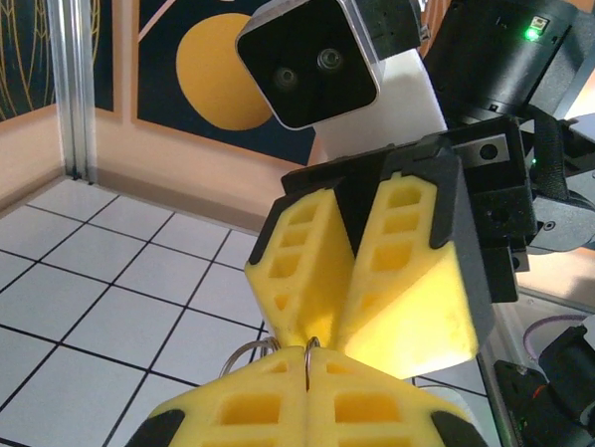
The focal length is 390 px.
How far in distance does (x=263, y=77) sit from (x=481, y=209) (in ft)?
0.31

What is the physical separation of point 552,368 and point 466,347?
40.6 cm

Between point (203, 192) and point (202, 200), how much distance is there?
1.7 centimetres

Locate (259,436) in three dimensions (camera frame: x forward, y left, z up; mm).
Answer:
(58, 6, -32)

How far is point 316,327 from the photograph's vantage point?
0.11 metres

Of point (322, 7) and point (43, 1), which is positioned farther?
point (43, 1)

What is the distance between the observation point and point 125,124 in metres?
0.69

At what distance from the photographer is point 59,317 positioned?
0.44 m

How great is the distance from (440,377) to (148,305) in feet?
1.25

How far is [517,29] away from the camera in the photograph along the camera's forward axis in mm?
175

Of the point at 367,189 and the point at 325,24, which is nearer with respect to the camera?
the point at 325,24

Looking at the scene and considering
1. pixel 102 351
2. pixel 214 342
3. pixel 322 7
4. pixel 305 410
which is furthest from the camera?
pixel 214 342

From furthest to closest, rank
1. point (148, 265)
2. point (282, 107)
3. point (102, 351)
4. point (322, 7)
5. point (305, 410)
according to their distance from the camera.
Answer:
point (148, 265)
point (102, 351)
point (282, 107)
point (322, 7)
point (305, 410)

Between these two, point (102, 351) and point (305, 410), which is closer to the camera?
point (305, 410)

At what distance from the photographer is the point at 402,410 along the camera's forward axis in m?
0.06

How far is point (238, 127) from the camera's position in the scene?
666 mm

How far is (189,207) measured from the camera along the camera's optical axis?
752 millimetres

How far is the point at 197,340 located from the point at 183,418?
0.43 m

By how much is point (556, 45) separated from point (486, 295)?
134 mm

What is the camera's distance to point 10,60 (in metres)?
0.54

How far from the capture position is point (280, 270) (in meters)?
0.12

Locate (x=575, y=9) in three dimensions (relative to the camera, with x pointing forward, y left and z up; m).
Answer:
(0.173, -0.124, 0.095)

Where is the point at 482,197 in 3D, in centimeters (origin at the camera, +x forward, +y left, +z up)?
(14.4, -6.8, 1.0)
